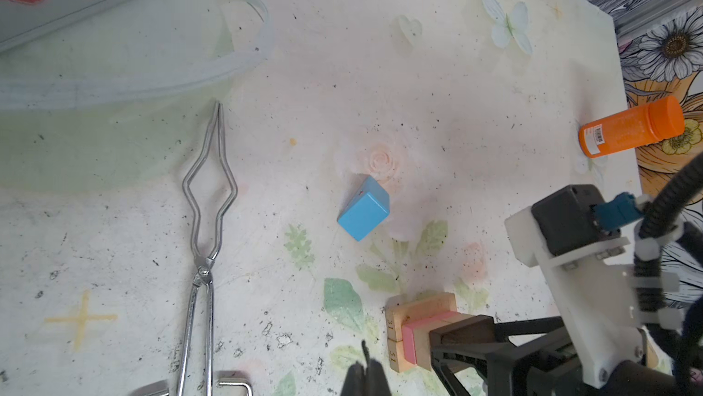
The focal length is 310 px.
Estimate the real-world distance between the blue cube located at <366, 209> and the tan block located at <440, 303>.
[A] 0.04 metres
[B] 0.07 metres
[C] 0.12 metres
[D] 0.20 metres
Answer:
[C] 0.12 metres
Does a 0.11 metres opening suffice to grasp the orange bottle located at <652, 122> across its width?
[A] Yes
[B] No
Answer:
[A] Yes
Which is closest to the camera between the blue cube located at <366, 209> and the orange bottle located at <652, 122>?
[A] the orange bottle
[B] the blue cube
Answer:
[B] the blue cube
